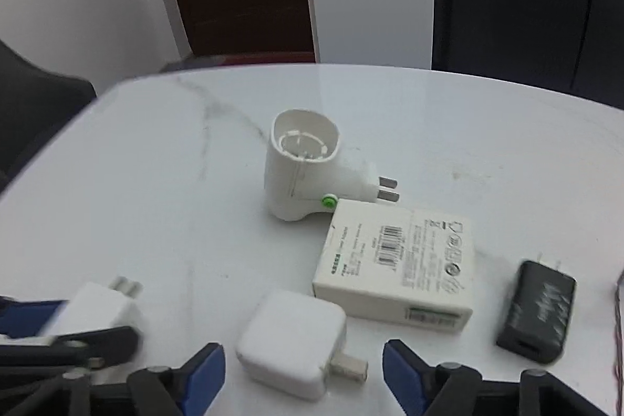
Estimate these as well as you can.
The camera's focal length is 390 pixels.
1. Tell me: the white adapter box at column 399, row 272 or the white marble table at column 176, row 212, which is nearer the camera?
Should be the white adapter box.
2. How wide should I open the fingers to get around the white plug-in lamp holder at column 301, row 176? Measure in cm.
That'd be about 5.2 cm.
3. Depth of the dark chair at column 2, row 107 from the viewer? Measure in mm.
Looks like 837 mm.
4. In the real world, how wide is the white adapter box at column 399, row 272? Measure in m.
Probably around 0.075 m.
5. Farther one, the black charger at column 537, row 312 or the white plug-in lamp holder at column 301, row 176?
The white plug-in lamp holder, it's more distant.
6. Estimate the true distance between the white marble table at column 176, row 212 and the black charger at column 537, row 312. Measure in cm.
Somewhere around 23.1 cm.
